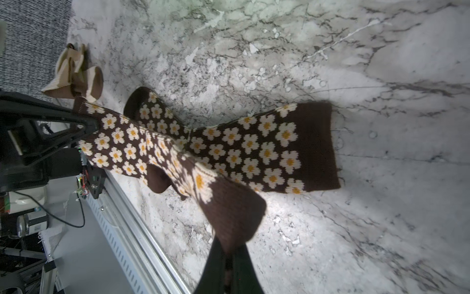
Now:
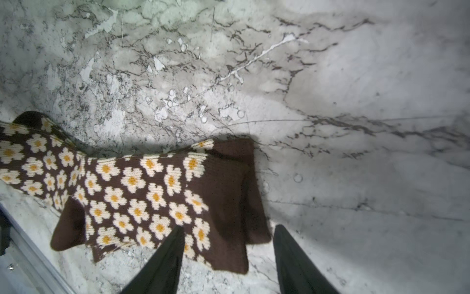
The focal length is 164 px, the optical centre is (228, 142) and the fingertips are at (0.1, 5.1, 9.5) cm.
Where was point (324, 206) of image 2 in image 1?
[397, 158]
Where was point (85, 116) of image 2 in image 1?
[184, 90]
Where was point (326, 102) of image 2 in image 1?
[405, 71]
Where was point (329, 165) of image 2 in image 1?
[404, 123]
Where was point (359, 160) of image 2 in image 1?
[436, 118]
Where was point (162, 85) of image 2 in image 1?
[254, 64]
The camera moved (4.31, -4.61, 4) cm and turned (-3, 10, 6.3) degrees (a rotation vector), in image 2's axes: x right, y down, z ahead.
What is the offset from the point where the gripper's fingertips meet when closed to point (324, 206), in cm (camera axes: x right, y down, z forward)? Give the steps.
Same point in image 1: (397, 158)
Lens distortion: small
Corrected for the turn = (397, 158) rotated by (3, -10, -6.3) degrees = (347, 133)
Disparity in y = 133 - 206 = -73 px
Pixels from centre = 133 - 142 = -9 px
Depth = (focal length * move down - pixels from centre * move ahead) / disparity = (164 * (-4.61) - (-9) * 4) / (-73) = (-756.04 - (-36)) / (-73) = -720.04 / (-73) = 9.9 cm
Right of the camera: about 5.8 cm
Down from the camera: about 3.6 cm
From the fingertips = (right, down, depth) - fingertips = (5.8, 3.6, 9.9) - (0.1, 5.1, 9.5) = (5.7, -1.5, 0.4) cm
Between the fingers? no
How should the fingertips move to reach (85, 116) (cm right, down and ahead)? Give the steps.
Same point in image 1: (184, 90)
Lens distortion: small
Corrected for the turn = (184, 90) rotated by (3, -10, -6.3) degrees = (144, 84)
Disparity in x = 144 - 85 = 59 px
Pixels from centre = 144 - 228 = -84 px
Depth = (focal length * move right - pixels from centre * move ahead) / disparity = (164 * 4.31 - (-84) * 4) / 59 = (706.84 - (-336)) / 59 = 1042.84 / 59 = 17.7 cm
Right of the camera: about -15.4 cm
Down from the camera: about -2.6 cm
From the fingertips = (right, down, depth) - fingertips = (-15.4, -2.6, 17.7) - (0.1, 5.1, 9.5) = (-15.5, -7.7, 8.2) cm
Between the fingers? no
